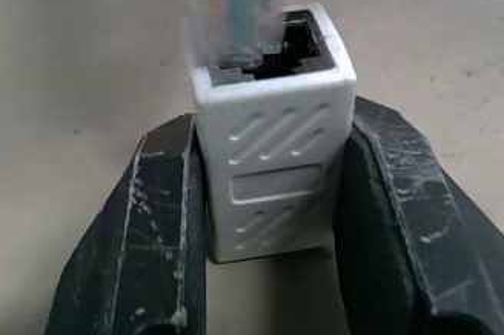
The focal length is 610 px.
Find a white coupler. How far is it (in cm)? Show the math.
Pixel: (274, 162)
Opposite edges: (200, 143), (350, 122)
Span in the image = sqrt((350 - 200)**2 + (143 - 122)**2) = 151 px
Physical span ~ 2.0 cm
Depth = focal length * physical span / span in the image = 610 * 2.0 / 151 = 8.1 cm
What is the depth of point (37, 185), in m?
0.102
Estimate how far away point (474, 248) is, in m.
0.063
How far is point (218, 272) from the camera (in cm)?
9.2
